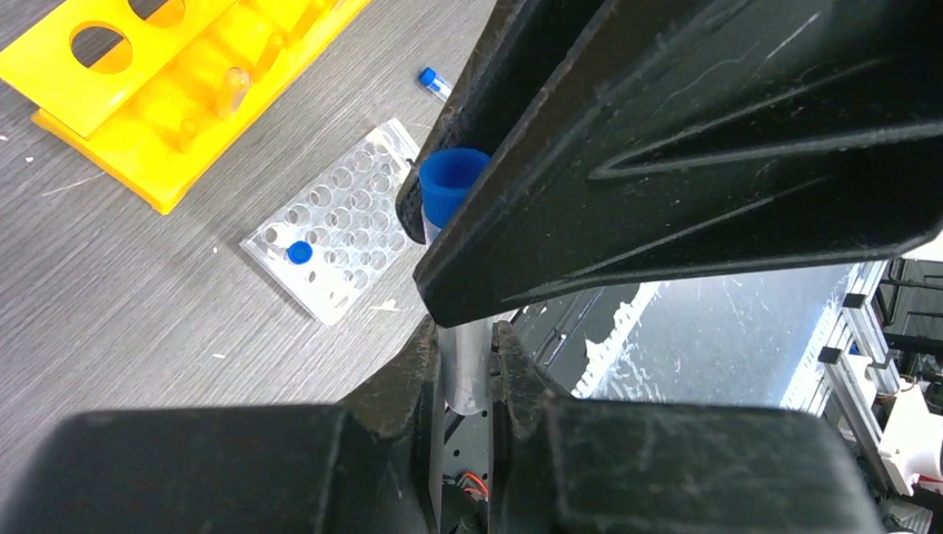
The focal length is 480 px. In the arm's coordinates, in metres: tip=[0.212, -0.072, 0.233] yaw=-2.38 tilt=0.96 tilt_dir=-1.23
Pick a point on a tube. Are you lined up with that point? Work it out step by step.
Tube: pixel (465, 361)
Spot straight below the gripper: (313, 289)
Offset right in the image: about -0.018 m (measured in the arm's xy plane; from this camera angle, the point appears right of the landing spot)
Offset up in the image: about -0.003 m
Image right, in the arm's axes = (cos(yaw), sin(yaw)) = (cos(-2.38), sin(-2.38)) = (-0.724, -0.690)
Image up, in the arm's axes = (-sin(yaw), cos(yaw)) = (0.690, -0.724)
Move = offset right * image right + offset up * image up = -0.018 * (-0.724, -0.690) + (-0.003) * (0.690, -0.724) = (0.011, 0.015) m
Target = tip + move = (0.212, -0.072) + (0.011, 0.015) = (0.223, -0.057) m
Length of the move = sqrt(0.011^2 + 0.015^2) = 0.019 m
Lined up (within 0.02 m)? 0.019 < 0.02, so yes
